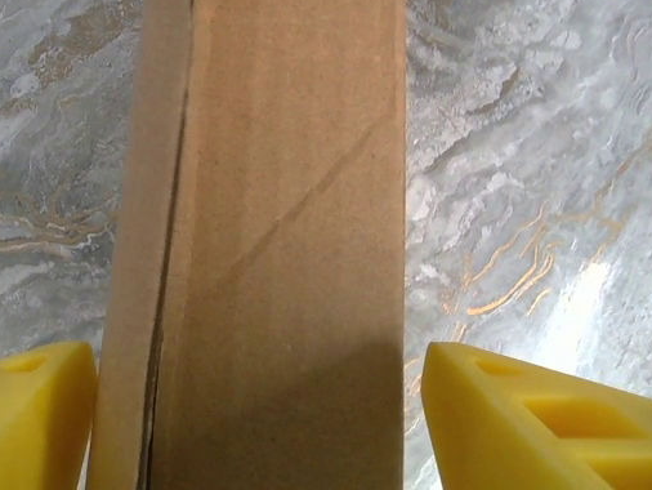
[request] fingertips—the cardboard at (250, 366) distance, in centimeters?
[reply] 0.7 cm
